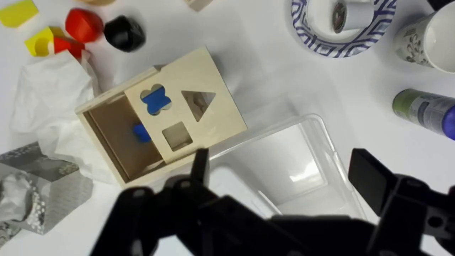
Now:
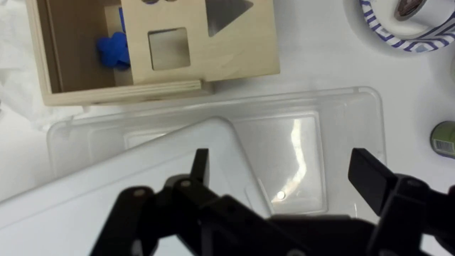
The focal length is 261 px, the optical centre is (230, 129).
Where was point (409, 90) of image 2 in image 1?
[363, 77]
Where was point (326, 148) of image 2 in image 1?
[313, 140]
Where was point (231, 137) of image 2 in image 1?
[232, 173]
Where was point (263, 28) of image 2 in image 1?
[227, 105]
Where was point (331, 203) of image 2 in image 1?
[329, 177]
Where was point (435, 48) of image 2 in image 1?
[367, 47]
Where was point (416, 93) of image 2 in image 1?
[370, 77]
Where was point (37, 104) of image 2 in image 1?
[113, 175]
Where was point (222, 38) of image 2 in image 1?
[204, 120]
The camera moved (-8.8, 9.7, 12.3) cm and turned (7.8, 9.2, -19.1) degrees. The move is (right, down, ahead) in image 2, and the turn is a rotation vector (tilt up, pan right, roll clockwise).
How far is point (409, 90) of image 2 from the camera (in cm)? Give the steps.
Match in image 1: (363, 77)
Lens distortion: small
Without the rotation = (363, 77) rotated by (-7.8, -9.2, 19.1) degrees = (317, 151)
Disparity in x = 317 - 409 = -92 px
Pixels from centre = 317 - 230 = 87 px
Depth = (focal length · move right - pixels from centre · move ahead) / disparity = (261 · (-8.8) - 87 · 12.3) / (-92) = (-2296.8 - 1070.1) / (-92) = -3366.9 / (-92) = 36.6 cm
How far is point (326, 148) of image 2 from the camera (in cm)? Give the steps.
Match in image 1: (313, 140)
Lens distortion: small
Without the rotation = (313, 140) rotated by (-7.8, -9.2, 19.1) degrees = (257, 194)
Disparity in x = 257 - 326 = -69 px
Pixels from centre = 257 - 230 = 27 px
Depth = (focal length · move right - pixels from centre · move ahead) / disparity = (261 · (-8.8) - 27 · 12.3) / (-69) = (-2296.8 - 332.1) / (-69) = -2628.9 / (-69) = 38.1 cm
